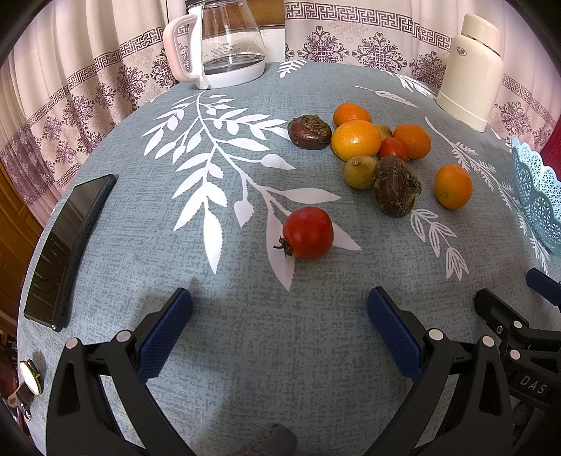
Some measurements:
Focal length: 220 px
| the small red tomato at (306, 238) width, estimated (inches) | 1.1 |
| front-most of the yellow-green fruit at (359, 170), the small red tomato at (306, 238) | small red tomato |
| the yellow-green fruit at (359, 170) ↔ the small red tomato at (306, 238) distance (inches) | 2.8 |
